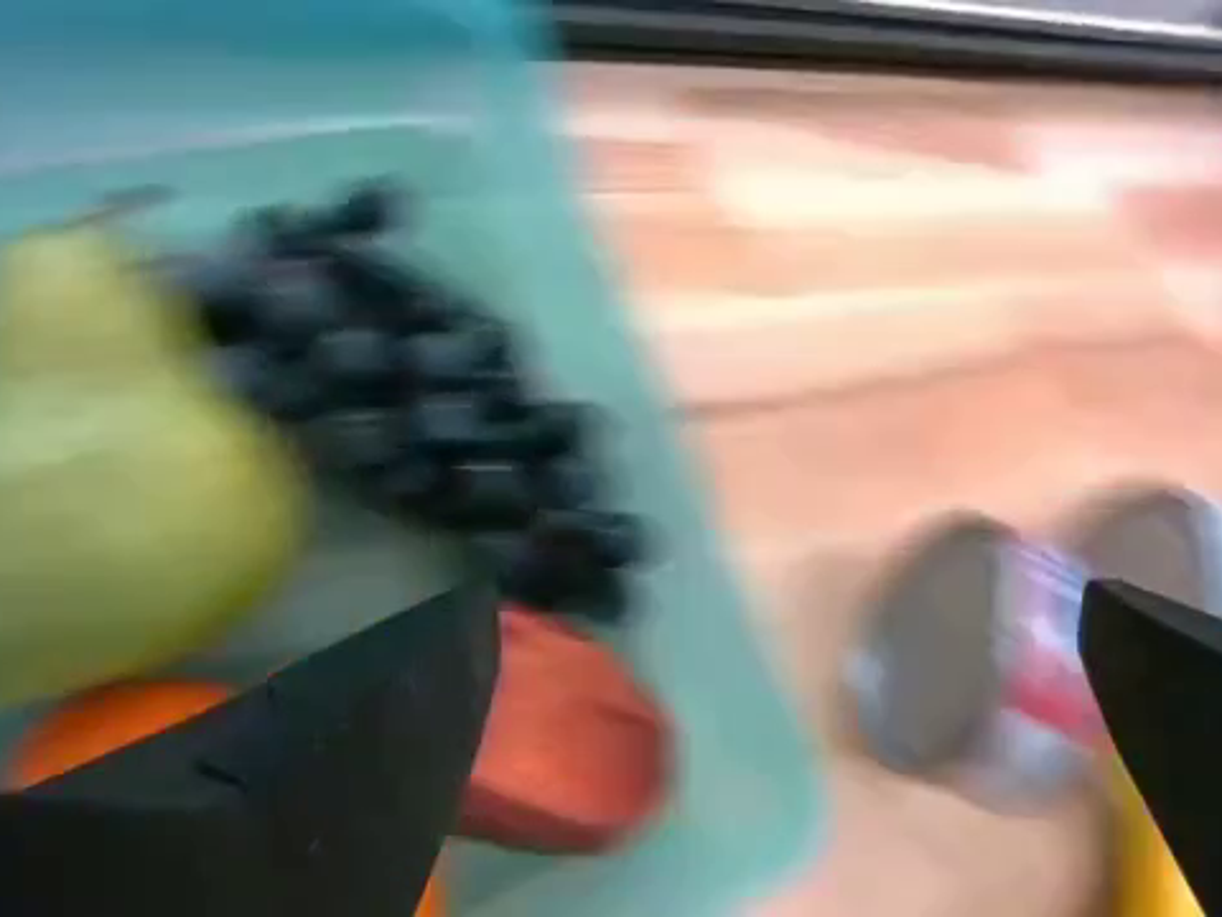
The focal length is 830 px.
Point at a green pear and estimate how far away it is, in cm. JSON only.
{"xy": [67, 485], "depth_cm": 16.1}
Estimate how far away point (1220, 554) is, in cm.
26.2
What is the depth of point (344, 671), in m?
0.076
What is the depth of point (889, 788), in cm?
28.8
